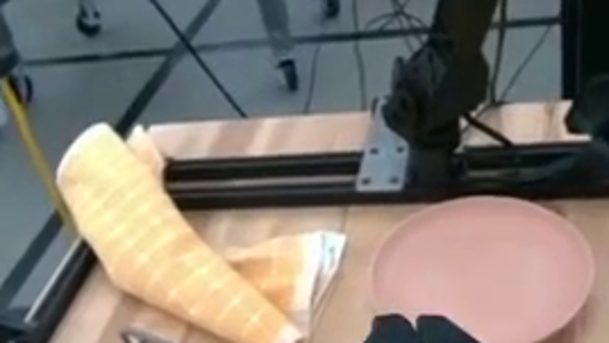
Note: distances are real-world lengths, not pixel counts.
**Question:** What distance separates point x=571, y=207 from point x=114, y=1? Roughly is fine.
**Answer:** 365 centimeters.

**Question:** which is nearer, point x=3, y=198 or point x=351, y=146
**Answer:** Point x=351, y=146.

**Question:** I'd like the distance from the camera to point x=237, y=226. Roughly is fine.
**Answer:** 84 centimeters.

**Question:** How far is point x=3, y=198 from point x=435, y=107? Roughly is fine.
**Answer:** 243 centimeters.

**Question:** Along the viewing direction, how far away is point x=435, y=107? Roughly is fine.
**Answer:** 69 centimeters.

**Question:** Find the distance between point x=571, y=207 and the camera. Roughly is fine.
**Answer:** 74 centimeters.

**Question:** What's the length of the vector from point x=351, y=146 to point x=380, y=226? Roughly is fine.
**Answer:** 15 centimeters.

